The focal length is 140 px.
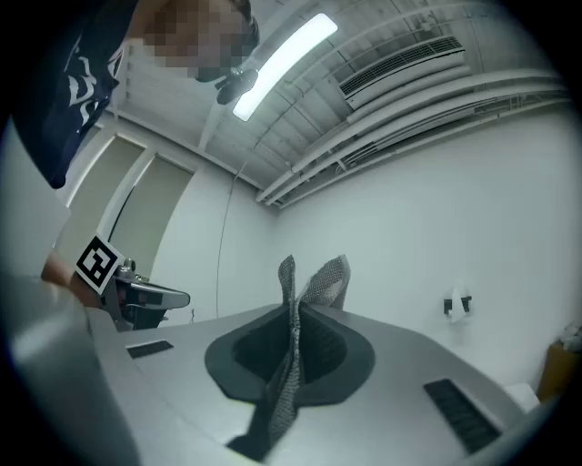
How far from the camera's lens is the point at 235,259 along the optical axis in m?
2.03

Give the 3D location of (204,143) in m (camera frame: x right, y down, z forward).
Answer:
(-1.311, -1.328, 1.588)

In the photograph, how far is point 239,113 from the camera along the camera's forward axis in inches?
43.43

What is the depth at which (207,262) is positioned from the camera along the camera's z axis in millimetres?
1752

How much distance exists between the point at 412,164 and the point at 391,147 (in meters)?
0.34

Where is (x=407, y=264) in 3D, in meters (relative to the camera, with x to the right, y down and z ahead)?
(0.924, 0.244, 0.923)

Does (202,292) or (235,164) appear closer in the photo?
(202,292)

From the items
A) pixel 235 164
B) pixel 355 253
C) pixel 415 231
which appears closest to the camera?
pixel 415 231

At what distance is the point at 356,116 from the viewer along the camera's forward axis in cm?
106.9

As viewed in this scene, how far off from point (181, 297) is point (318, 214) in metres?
1.84

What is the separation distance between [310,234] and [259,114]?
1.74 m

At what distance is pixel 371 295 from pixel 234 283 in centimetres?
182.4

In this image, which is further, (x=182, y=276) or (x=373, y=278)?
(x=182, y=276)

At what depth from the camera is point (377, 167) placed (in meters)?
1.42

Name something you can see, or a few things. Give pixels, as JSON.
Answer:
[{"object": "grey mesh cloth", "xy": [289, 373]}]

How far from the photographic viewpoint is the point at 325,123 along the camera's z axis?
1452 mm

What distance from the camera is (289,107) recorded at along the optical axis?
4.285 ft

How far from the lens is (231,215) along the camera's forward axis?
7.029 ft
